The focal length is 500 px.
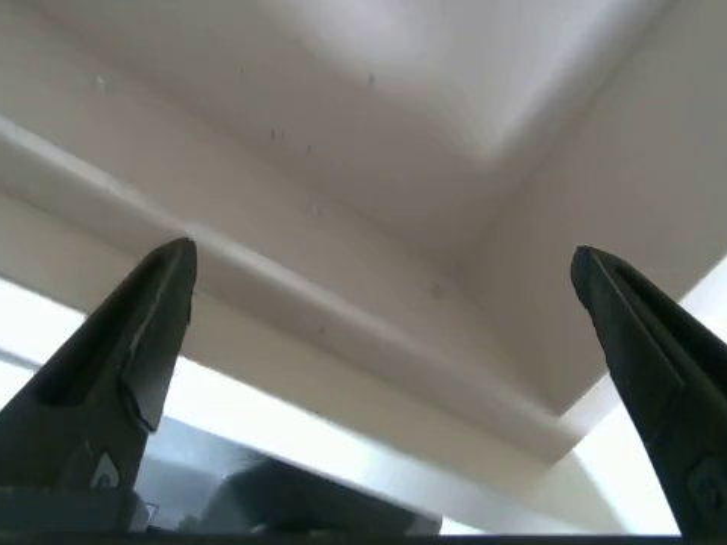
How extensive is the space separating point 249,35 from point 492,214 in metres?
0.159

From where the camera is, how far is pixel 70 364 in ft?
0.267

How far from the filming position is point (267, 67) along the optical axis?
0.244 metres

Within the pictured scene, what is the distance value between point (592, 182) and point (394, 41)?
115 millimetres

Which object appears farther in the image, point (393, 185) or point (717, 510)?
point (393, 185)

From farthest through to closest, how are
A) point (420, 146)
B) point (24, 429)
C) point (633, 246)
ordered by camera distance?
point (420, 146)
point (633, 246)
point (24, 429)

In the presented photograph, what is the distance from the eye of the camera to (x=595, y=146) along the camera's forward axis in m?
0.235

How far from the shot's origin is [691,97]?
20.0cm

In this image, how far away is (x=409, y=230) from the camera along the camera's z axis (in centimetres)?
28.9

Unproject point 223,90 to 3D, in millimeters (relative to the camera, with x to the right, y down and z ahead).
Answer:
(-70, -92, 247)

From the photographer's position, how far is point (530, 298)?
0.746ft

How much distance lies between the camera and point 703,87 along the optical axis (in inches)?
7.76

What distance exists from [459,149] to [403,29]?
0.223ft

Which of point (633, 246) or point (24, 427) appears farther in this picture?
point (633, 246)

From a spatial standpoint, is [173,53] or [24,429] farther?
[173,53]

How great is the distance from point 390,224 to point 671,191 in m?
0.141

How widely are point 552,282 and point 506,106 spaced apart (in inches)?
3.97

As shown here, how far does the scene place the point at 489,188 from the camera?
0.920 feet

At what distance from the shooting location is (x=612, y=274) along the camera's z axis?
0.109m

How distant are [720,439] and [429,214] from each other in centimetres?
21.8

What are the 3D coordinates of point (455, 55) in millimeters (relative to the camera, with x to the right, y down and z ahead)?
(46, -109, 248)

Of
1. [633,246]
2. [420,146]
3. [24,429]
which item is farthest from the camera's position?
[420,146]

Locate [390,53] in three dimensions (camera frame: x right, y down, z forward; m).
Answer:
(0.013, -0.108, 0.245)
